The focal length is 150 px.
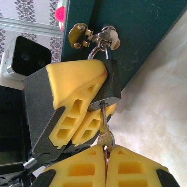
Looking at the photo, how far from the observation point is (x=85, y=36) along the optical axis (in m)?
0.109

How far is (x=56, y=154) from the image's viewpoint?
0.373 ft

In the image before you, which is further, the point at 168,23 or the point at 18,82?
the point at 18,82

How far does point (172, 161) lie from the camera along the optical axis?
0.113 m

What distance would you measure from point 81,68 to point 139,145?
0.355 feet

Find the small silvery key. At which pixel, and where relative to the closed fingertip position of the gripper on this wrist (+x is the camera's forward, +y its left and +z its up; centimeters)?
(104, 122), offset (0.6, 0.0, 1.7)

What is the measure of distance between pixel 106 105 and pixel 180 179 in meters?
0.076

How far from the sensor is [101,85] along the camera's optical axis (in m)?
0.099

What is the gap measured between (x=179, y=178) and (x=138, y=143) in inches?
2.22

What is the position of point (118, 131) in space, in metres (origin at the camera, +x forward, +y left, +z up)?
(0.208, -0.034, -0.053)

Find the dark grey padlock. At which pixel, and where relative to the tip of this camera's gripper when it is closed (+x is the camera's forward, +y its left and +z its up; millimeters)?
(111, 83), offset (3, -5, 42)

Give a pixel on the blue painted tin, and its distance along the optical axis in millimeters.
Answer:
(142,31), 116 millimeters

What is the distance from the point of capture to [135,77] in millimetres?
171

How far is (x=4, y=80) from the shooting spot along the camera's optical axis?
0.158 meters

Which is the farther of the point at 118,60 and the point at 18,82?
the point at 18,82

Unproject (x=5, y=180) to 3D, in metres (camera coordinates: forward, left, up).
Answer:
(0.139, 0.078, -0.077)

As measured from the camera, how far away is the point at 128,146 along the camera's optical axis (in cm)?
18.0

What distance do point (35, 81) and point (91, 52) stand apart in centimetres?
4.5

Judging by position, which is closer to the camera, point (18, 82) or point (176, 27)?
point (176, 27)

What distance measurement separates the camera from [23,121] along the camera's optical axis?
0.126 m
